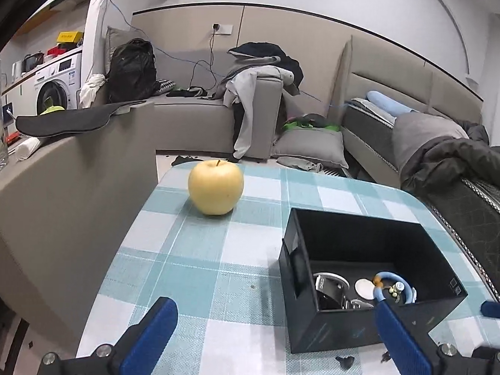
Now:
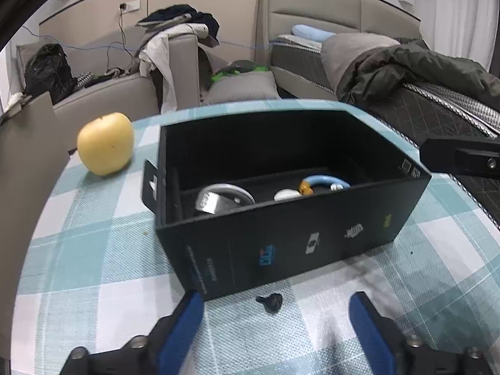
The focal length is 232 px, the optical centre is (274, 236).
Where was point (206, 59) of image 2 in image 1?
[283, 105]
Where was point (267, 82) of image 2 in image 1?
[336, 143]
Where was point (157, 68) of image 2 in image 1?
[240, 103]
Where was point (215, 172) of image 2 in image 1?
[316, 252]
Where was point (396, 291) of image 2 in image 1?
hidden
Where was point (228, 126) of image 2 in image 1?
[339, 222]
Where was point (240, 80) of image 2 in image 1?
[313, 136]
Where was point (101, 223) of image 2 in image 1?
[208, 263]
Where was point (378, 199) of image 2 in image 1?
[431, 308]
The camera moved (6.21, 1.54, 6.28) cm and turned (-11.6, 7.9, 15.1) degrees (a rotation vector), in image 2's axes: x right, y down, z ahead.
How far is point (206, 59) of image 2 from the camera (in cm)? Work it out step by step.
Same point in image 1: (283, 105)
Lens distortion: too large to triangulate
Estimated depth ≈ 130.8 cm
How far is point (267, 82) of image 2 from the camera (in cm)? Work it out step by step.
Same point in image 1: (336, 143)
Lens distortion: too large to triangulate
Estimated depth ≈ 121.8 cm
